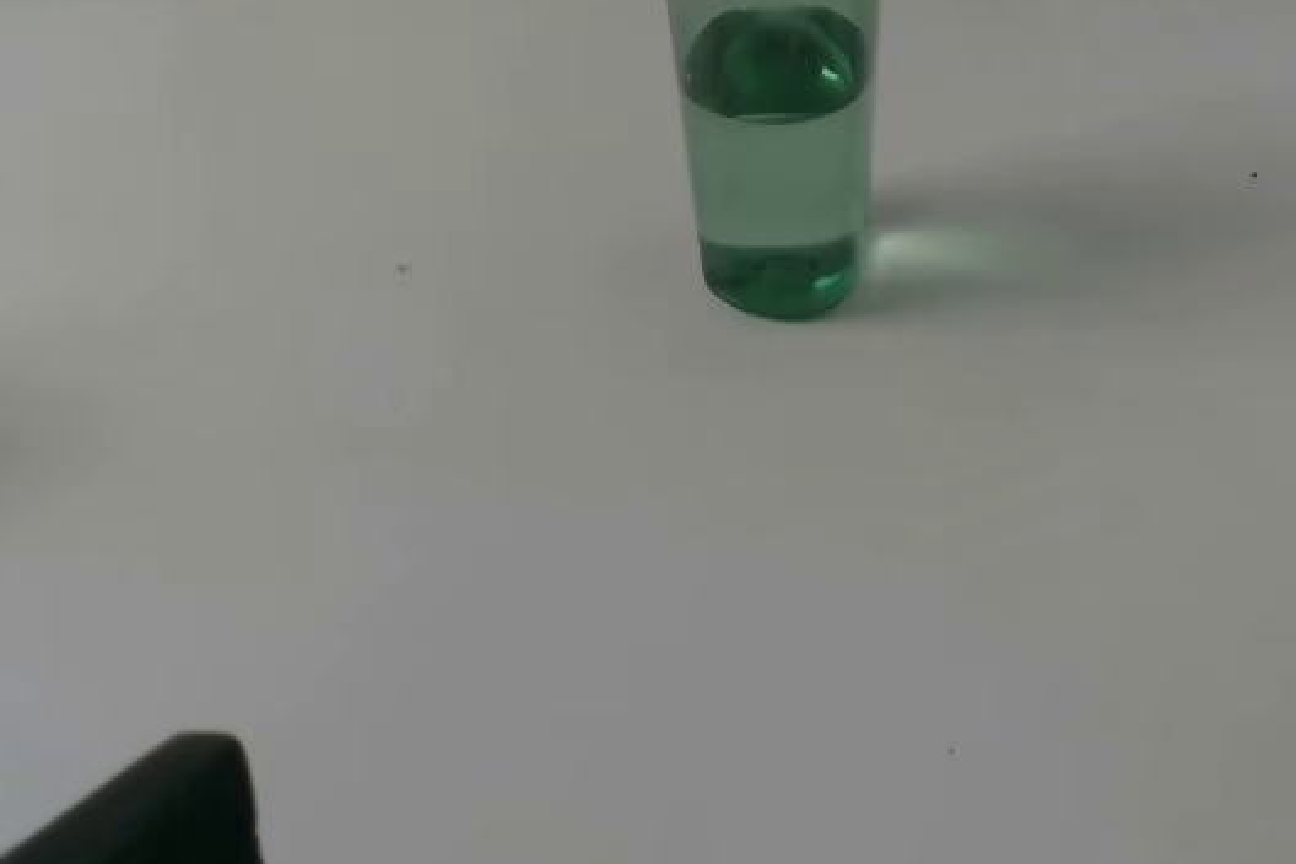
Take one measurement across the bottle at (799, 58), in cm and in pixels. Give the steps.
Real size ≈ 6.0 cm
Edge pixels: (676, 58), (872, 58)
Apparent size = 872 − 676 = 196 px
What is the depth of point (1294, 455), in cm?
48.3
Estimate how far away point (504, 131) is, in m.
0.600
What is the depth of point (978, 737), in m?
0.415
